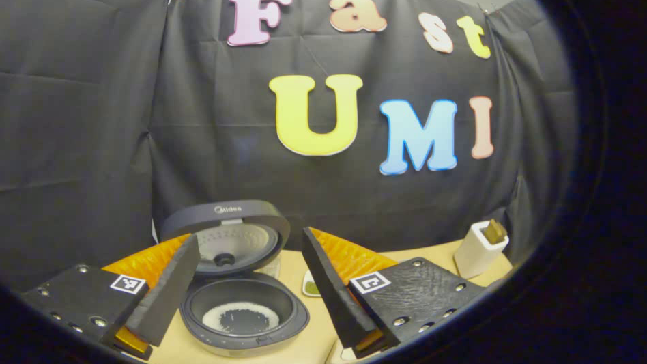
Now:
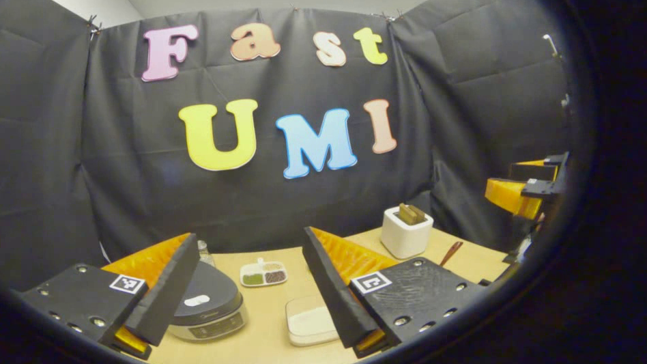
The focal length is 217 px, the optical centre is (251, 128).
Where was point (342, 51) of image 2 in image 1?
[449, 37]
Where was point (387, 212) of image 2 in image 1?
[473, 227]
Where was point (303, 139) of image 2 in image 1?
[407, 130]
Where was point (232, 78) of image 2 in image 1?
[332, 50]
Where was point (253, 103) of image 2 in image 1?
[357, 80]
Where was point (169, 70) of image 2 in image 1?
[260, 35]
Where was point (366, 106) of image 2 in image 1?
[472, 102]
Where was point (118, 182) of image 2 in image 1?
[188, 156]
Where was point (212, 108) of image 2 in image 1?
[309, 81]
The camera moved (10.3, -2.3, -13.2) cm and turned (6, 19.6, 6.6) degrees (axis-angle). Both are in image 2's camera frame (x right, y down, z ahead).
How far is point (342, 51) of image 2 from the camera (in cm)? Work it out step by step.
Match in image 1: (449, 37)
Lens distortion: too large to triangulate
Estimated depth ≈ 105.1 cm
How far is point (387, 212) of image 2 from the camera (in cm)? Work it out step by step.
Match in image 1: (473, 227)
Lens distortion: too large to triangulate
Estimated depth ≈ 67.2 cm
